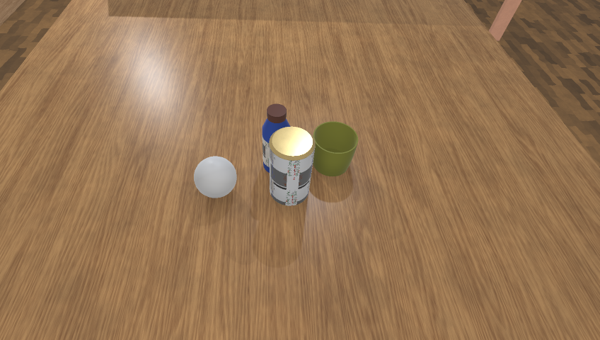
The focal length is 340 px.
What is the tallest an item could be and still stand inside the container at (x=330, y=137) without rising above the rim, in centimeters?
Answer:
approx. 6.2 centimeters
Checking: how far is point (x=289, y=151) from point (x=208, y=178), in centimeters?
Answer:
approx. 13.5 centimeters
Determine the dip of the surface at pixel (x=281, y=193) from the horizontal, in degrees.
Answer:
approx. 90 deg
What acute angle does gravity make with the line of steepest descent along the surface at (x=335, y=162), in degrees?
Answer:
approx. 3 deg
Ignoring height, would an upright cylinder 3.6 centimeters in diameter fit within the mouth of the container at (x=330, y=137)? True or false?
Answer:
true
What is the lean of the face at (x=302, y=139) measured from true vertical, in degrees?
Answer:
approx. 90 deg
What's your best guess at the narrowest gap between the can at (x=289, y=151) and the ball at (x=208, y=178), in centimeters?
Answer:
approx. 5.3 centimeters
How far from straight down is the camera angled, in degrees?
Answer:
approx. 39 deg
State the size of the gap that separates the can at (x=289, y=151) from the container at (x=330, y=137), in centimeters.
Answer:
approx. 3.0 centimeters
